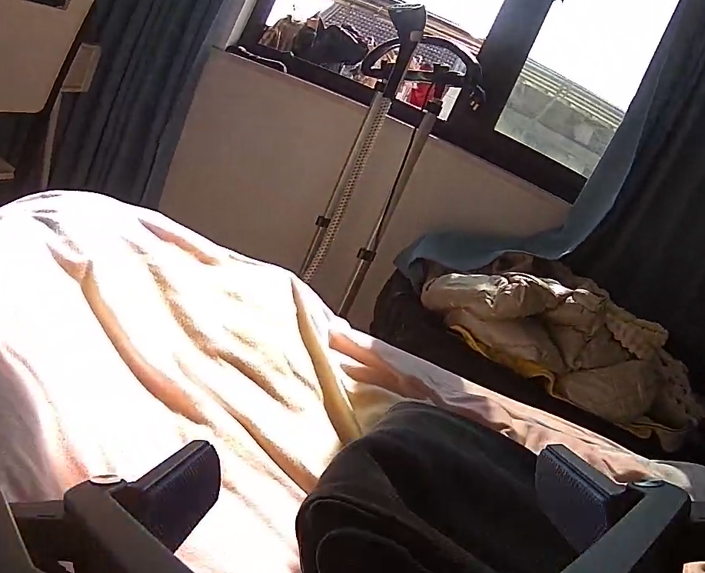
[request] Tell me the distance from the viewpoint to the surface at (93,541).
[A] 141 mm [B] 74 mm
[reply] [B] 74 mm
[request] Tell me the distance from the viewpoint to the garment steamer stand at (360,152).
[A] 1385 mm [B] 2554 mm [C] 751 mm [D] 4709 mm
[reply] [A] 1385 mm
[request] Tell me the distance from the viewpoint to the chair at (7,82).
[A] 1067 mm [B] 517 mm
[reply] [A] 1067 mm
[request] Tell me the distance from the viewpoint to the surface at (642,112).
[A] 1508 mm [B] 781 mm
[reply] [A] 1508 mm
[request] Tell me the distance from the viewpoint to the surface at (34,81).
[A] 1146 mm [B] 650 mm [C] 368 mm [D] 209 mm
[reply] [A] 1146 mm
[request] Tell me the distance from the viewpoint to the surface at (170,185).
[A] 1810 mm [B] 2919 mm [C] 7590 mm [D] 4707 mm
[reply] [A] 1810 mm
